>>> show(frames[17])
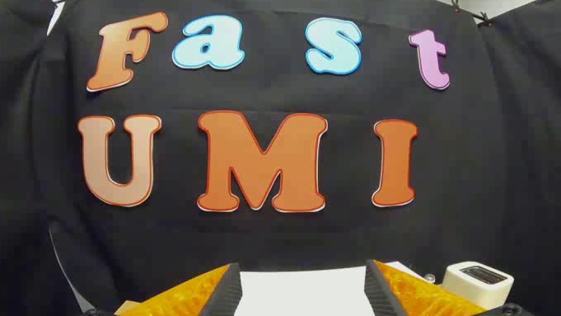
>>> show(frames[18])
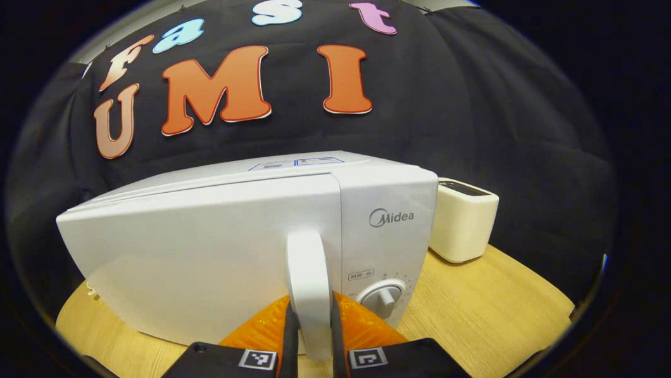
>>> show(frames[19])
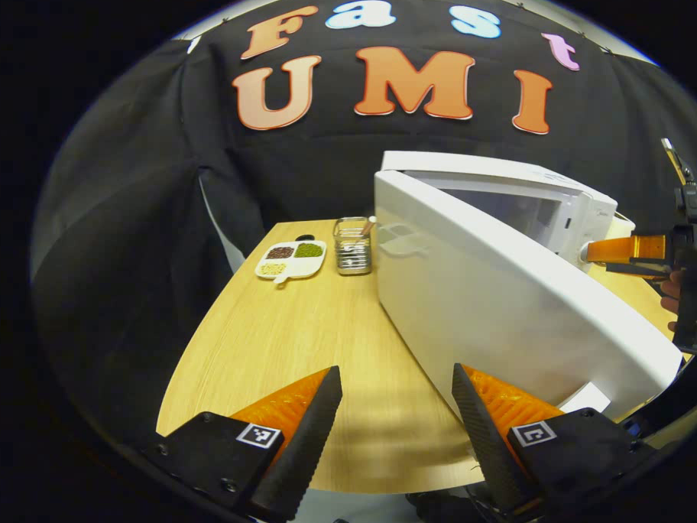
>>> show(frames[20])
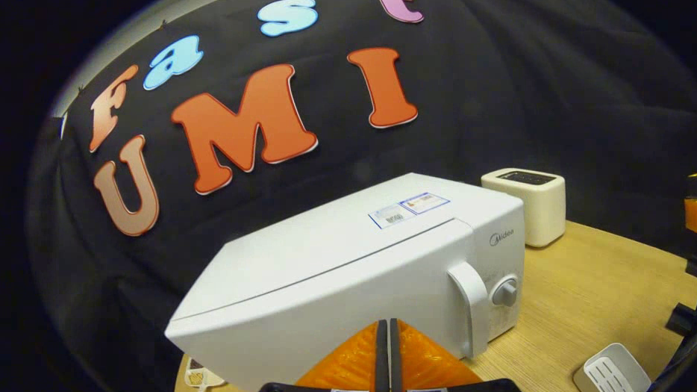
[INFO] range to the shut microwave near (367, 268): 0.16 meters
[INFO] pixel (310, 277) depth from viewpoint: 0.17 meters
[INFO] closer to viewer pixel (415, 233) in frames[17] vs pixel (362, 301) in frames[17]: pixel (362, 301) in frames[17]
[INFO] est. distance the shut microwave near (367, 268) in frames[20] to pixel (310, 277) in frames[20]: 0.05 meters
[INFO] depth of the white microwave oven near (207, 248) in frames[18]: 0.10 meters
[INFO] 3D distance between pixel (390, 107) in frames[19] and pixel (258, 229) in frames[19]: 0.73 meters
